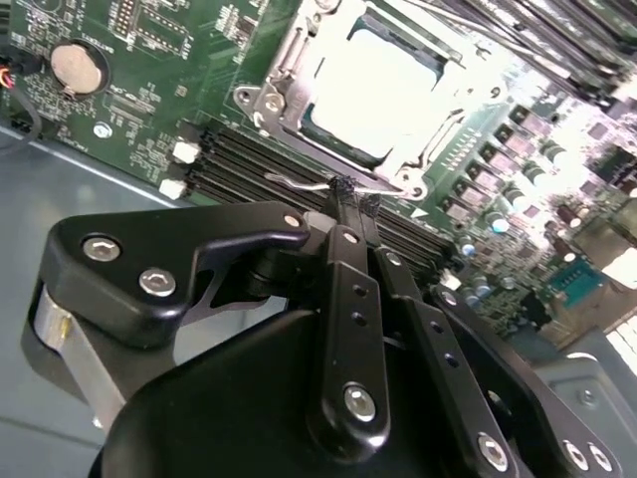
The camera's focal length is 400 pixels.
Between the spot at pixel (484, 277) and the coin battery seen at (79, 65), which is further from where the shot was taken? the spot at pixel (484, 277)
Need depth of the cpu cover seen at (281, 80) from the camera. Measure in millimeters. about 164 millimeters
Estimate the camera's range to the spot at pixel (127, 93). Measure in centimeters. about 17.4 centimeters
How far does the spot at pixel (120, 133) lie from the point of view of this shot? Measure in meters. about 0.184 meters
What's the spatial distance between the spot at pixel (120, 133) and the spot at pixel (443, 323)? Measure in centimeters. about 16.6 centimeters
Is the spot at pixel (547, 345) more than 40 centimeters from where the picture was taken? no
